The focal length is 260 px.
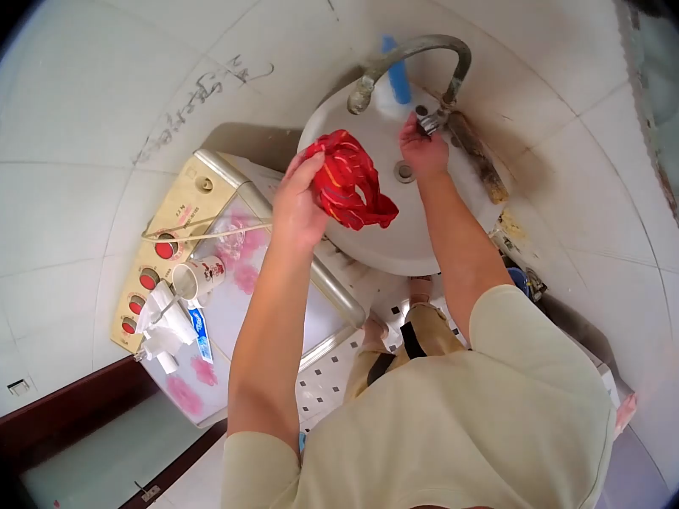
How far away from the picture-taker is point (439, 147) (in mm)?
411

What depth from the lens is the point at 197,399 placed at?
0.607 metres

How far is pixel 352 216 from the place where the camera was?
0.384 meters

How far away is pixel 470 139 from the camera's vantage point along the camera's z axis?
0.440m

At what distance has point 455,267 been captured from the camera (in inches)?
12.66

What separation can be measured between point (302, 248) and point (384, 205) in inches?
11.05

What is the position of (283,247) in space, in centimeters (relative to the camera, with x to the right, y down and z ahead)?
(-6.1, -0.8, 28.3)

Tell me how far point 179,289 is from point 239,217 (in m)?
0.183

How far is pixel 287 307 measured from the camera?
287mm

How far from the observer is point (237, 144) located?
1.938 feet

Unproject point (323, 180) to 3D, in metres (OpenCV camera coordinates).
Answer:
(-0.020, -0.089, 0.306)

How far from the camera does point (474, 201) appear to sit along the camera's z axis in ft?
1.584

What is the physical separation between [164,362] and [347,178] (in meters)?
0.679

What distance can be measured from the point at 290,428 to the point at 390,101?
24.88 inches

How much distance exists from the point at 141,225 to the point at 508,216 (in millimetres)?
976

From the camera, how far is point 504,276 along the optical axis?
12.02 inches

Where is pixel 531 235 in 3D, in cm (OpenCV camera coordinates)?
(54.5, -5.8, 59.3)
